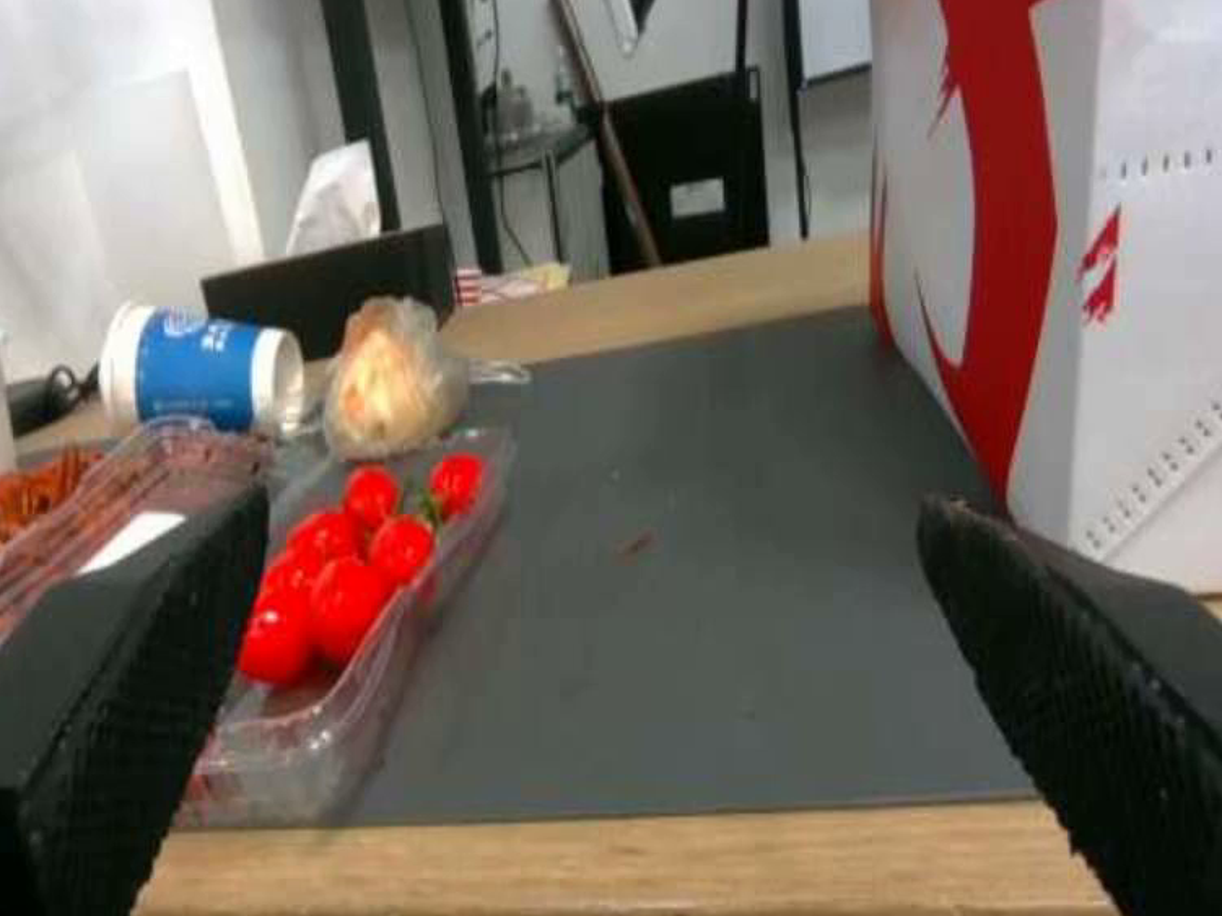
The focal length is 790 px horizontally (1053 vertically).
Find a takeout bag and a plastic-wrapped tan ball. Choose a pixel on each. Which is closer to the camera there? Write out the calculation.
Takeout bag: pixel (1123, 184), depth ≈ 20.4 cm
Plastic-wrapped tan ball: pixel (392, 373), depth ≈ 48.3 cm
Compare the depths: 20.4 < 48.3
Closer: takeout bag
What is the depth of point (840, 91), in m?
2.479
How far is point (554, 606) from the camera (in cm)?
30.6
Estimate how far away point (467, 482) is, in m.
0.365
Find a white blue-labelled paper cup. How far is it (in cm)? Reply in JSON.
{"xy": [202, 368], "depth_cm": 54.3}
